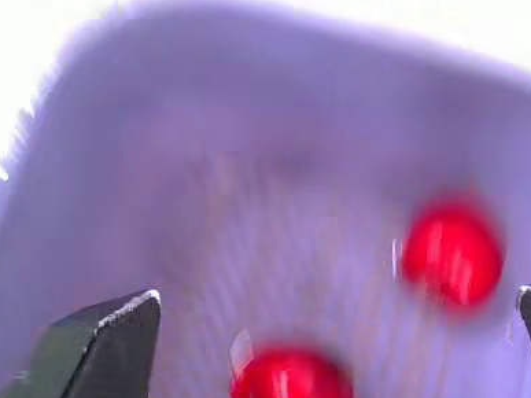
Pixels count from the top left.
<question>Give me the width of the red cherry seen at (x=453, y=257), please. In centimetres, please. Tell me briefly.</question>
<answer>The red cherry seen at (x=453, y=257) is roughly 2.7 cm across.</answer>
